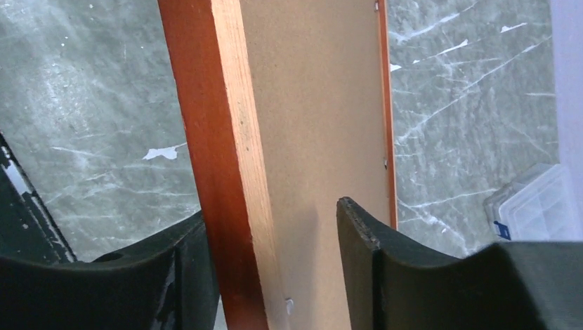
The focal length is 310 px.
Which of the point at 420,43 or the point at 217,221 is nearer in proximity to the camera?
the point at 217,221

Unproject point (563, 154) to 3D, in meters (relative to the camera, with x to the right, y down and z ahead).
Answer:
(0.461, -0.018, 0.500)

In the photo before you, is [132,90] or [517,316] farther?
[132,90]

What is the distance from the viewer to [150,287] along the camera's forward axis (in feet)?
0.21

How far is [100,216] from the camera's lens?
1.061 ft

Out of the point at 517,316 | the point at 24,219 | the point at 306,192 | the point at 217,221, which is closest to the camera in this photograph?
the point at 517,316

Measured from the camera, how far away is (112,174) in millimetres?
319

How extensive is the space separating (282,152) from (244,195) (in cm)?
4.2

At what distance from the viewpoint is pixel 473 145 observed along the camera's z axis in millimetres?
450

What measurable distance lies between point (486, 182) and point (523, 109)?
0.13 m

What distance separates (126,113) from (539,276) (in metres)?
0.35

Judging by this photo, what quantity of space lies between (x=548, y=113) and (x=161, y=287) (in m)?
0.62

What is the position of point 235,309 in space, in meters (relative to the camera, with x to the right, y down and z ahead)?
(-0.019, 0.050, 0.105)

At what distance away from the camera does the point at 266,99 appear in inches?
4.65

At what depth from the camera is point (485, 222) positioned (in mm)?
489

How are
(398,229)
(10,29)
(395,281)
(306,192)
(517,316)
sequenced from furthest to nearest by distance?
(398,229) > (10,29) > (306,192) > (395,281) > (517,316)

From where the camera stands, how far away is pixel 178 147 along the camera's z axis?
1.092ft

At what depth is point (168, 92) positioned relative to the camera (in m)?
0.32

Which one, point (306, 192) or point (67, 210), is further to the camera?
point (67, 210)

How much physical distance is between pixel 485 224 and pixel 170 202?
478 millimetres

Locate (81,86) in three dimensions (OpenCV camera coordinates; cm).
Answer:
(-20.4, -7.6, 29.6)

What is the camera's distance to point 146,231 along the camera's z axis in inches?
13.37

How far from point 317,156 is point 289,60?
5.0cm
